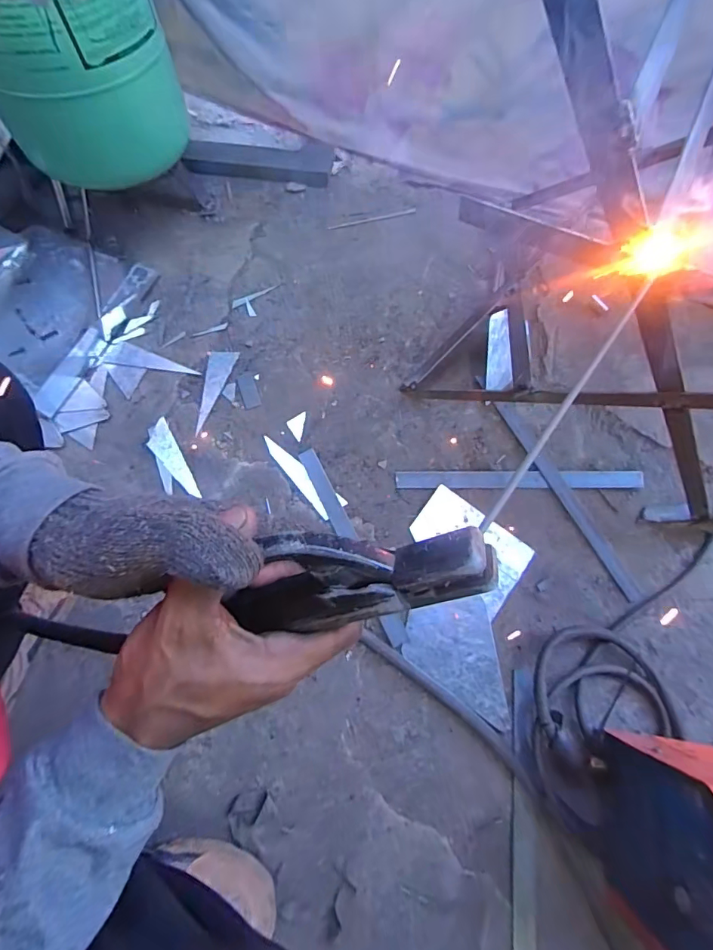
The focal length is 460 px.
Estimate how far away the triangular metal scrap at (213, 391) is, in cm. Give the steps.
Edges: (235, 351), (195, 436)
Physical size ≈ 14.5 cm
Size in pixels = √((235 − 195)² + (436 − 351)²) = 94 px
Depth = focal length × physical size ÷ size in pixels = 460 × 14.5 ÷ 94 = 71.0 cm
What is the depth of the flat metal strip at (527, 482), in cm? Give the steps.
Edges: (394, 481), (643, 481)
Physical size ≈ 36.4 cm
Size in pixels = 643 − 394 = 249 px
Depth = focal length × physical size ÷ size in pixels = 460 × 36.4 ÷ 249 = 67.2 cm
